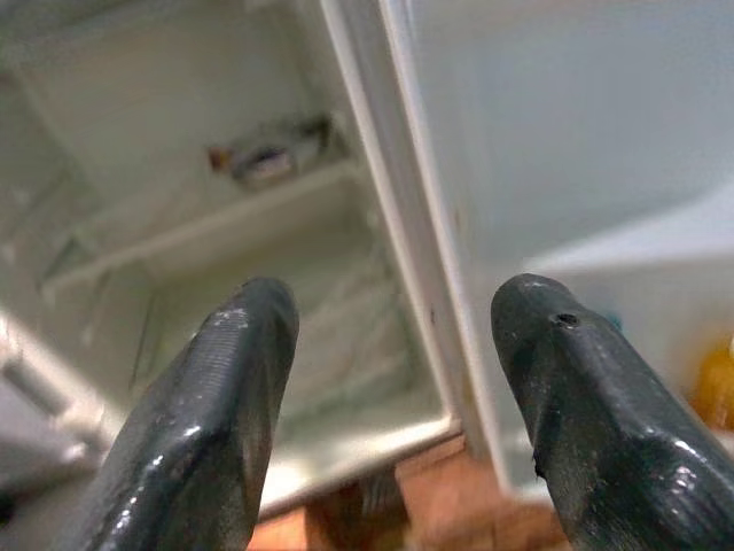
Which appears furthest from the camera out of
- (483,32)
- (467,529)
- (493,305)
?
(467,529)

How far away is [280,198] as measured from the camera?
528mm

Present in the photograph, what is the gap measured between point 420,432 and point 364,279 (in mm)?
250

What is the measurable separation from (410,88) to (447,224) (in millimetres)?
98

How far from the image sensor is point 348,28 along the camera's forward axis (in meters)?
0.332

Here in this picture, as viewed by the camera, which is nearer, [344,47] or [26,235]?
[344,47]

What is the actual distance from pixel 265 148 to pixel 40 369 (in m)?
0.331

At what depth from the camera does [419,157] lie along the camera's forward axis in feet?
1.011

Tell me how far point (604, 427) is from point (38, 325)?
1.851 feet

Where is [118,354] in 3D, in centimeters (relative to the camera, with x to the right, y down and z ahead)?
(-32.4, 10.2, 60.2)

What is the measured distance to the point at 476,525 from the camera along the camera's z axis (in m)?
0.641

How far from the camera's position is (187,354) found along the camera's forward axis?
6.7cm

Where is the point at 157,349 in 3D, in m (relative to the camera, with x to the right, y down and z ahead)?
(-0.309, 0.108, 0.681)

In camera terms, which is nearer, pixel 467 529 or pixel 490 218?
pixel 490 218

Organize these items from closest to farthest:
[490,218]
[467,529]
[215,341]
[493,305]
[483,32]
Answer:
[215,341] < [493,305] < [483,32] < [490,218] < [467,529]

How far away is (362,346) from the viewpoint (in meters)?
0.661

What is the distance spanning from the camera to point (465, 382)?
1.801 feet

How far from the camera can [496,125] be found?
347mm

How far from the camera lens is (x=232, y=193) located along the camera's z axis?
0.528m

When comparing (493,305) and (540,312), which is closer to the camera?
(540,312)

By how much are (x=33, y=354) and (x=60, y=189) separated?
0.825ft

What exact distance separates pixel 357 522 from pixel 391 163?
0.712 metres

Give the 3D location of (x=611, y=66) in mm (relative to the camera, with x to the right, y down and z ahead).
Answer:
(163, -140, 307)
